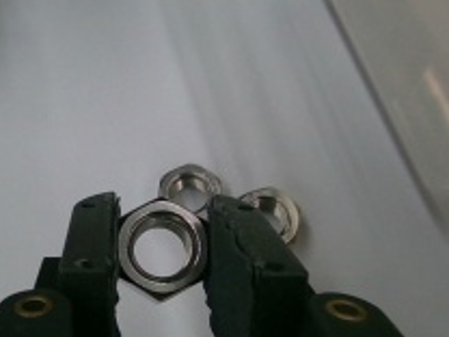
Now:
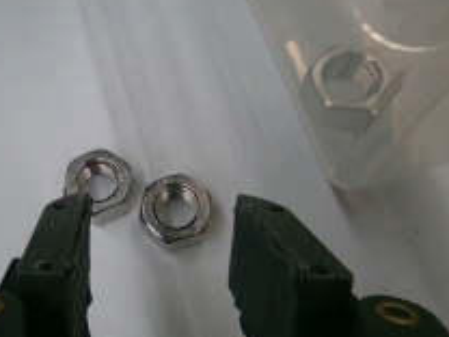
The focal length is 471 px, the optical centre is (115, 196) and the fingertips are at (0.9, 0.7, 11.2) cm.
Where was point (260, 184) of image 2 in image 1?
[349, 198]
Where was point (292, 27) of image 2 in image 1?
[381, 45]
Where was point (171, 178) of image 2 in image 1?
[261, 191]
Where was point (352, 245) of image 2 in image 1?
[445, 254]
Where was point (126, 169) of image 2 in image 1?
[216, 182]
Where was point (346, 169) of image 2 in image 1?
[437, 182]
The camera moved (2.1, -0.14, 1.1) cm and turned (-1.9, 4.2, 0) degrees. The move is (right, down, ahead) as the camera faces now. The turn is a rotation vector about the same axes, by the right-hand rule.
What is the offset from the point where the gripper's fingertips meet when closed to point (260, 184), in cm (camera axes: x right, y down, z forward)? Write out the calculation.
In image 1: (349, 198)
Lens distortion: small
With the camera's turn undone = (349, 198) rotated by (1.9, -4.2, 0) degrees = (307, 183)
Parallax in x = 307 − 260 = 47 px
Pixels from centre = 307 − 115 = 192 px
Depth = (focal length × move right − pixels from centre × move ahead) / parallax = (471 × 2.1 − 192 × 1.1) / 47 = (989.1 − 211.2) / 47 = 777.9 / 47 = 16.6 cm
Right of the camera = (x − centre x) × depth / focal length = (260 − 115) × 16.6 / 471 = 5.1 cm
Down from the camera = (y − centre y) × depth / focal length = (184 − 196) × 16.6 / 471 = -0.4 cm
Offset = (right, down, depth) − fingertips = (5.1, -0.4, 16.6) − (0.9, 0.7, 11.2) = (4.2, -1.1, 5.4) cm
Between the fingers? no
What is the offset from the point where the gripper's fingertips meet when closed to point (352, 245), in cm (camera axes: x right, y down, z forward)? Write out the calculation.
In image 1: (445, 254)
Lens distortion: small
With the camera's turn undone = (445, 254) rotated by (1.9, -4.2, 0) degrees = (395, 236)
Parallax in x = 395 − 352 = 43 px
Pixels from centre = 395 − 115 = 280 px
Depth = (focal length × move right − pixels from centre × move ahead) / parallax = (471 × 2.1 − 280 × 1.1) / 43 = (989.1 − 308) / 43 = 681.1 / 43 = 15.8 cm
Right of the camera = (x − centre x) × depth / focal length = (352 − 115) × 15.8 / 471 = 8.0 cm
Down from the camera = (y − centre y) × depth / focal length = (245 − 196) × 15.8 / 471 = 1.6 cm
Offset = (right, down, depth) − fingertips = (8.0, 1.6, 15.8) − (0.9, 0.7, 11.2) = (7.1, 0.9, 4.6) cm
Between the fingers? no
